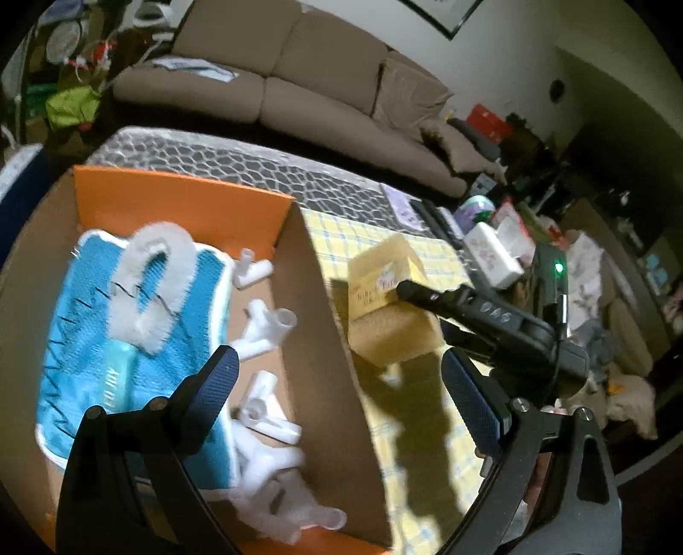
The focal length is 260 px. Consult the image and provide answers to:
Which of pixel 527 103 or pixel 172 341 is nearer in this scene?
pixel 172 341

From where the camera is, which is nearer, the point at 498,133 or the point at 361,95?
the point at 361,95

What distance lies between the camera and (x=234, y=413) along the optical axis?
176 mm

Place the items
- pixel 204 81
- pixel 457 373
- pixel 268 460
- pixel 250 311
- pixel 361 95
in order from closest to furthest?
pixel 457 373
pixel 268 460
pixel 250 311
pixel 204 81
pixel 361 95

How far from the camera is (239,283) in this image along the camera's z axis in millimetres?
248

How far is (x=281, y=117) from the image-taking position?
0.815m

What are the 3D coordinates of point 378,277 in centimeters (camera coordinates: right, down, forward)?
(3.7, 0.2, 25.0)

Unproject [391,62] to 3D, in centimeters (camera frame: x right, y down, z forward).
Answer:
(30.6, -125.9, 116.7)

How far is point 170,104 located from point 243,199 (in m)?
0.773

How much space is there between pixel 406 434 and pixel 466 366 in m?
0.202

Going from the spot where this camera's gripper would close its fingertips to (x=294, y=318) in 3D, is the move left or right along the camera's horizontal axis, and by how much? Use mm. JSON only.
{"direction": "left", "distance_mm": 36}

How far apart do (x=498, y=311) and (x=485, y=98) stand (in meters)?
2.460

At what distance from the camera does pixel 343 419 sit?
0.499 ft

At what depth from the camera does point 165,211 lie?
199 millimetres

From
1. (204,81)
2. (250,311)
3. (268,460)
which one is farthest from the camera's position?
(204,81)

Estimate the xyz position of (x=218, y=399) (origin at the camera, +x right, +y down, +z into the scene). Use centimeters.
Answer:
(-4.8, 4.9, 8.8)

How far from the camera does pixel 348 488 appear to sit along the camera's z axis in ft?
0.435

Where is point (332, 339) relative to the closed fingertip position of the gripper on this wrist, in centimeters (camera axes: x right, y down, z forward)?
(-0.4, 0.9, 4.5)

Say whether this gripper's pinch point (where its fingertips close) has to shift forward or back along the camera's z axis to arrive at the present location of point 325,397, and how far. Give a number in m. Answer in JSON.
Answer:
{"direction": "forward", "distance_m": 0.040}

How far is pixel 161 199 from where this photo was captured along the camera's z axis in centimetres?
19.0

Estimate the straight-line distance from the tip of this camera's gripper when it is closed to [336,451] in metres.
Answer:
0.087

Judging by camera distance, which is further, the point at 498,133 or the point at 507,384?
the point at 498,133

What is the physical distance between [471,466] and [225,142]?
0.658 metres

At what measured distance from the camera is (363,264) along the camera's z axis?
0.909 feet

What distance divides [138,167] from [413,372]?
47.6 cm

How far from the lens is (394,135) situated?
1.222 meters

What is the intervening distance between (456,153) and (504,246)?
3.114ft
